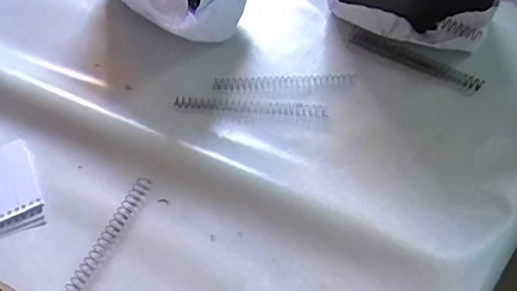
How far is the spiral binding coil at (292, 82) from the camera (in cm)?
52.7
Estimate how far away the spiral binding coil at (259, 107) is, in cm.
51.1
